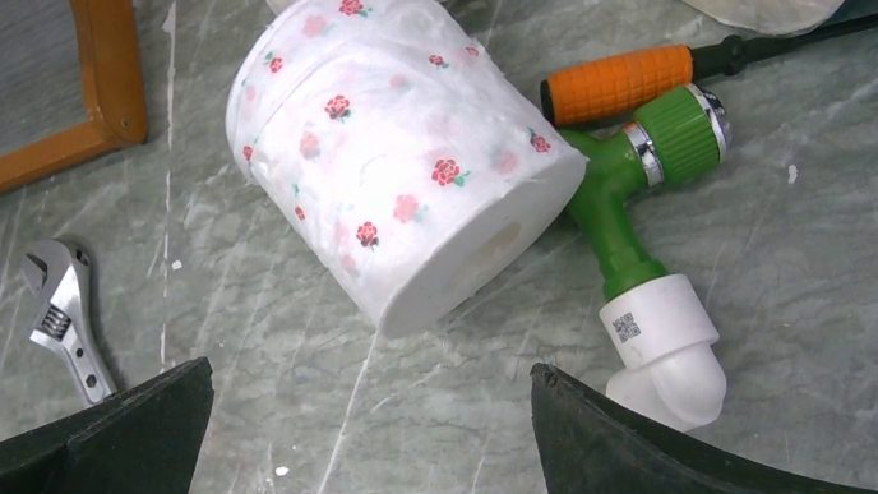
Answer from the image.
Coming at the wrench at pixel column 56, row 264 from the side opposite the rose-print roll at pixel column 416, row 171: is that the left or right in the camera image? left
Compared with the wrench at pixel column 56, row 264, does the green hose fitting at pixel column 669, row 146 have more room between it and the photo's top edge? no
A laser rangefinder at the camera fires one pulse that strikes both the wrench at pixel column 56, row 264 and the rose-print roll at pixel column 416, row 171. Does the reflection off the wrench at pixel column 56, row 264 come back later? yes
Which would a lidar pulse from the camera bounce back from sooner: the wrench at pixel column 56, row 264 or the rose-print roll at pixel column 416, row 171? the rose-print roll
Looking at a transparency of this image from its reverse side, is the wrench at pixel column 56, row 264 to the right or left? right
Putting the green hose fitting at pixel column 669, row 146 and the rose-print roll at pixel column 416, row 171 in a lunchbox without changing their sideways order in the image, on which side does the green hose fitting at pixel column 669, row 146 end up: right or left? right
